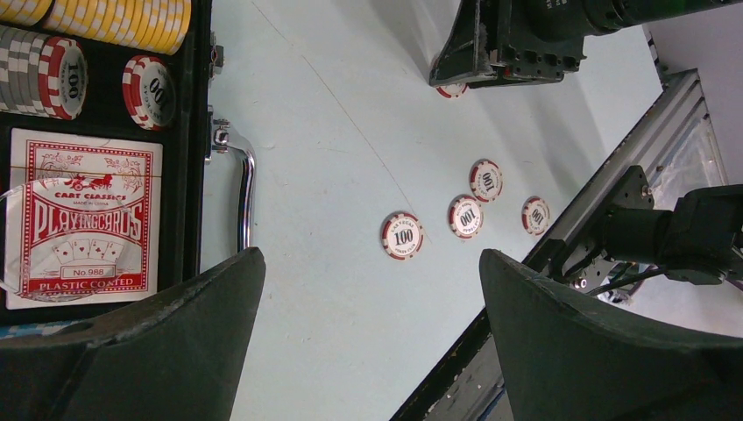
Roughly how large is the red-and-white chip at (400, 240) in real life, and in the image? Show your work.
Actual size: about 4.0 cm
Endpoints: (397, 259), (407, 213)
Size in pixels = sqrt((407 - 397)^2 + (259 - 213)^2) = 47 px
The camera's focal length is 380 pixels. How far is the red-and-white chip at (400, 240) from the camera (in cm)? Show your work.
Distance from the camera = focal length * actual size / size in pixels = 380 * 4.0 / 47 = 32.3 cm
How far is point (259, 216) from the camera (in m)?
0.27
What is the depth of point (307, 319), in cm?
28.8
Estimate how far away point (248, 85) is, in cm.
26.1
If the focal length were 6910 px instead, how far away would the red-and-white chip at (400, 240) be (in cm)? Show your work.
Distance from the camera = focal length * actual size / size in pixels = 6910 * 4.0 / 47 = 588.1 cm
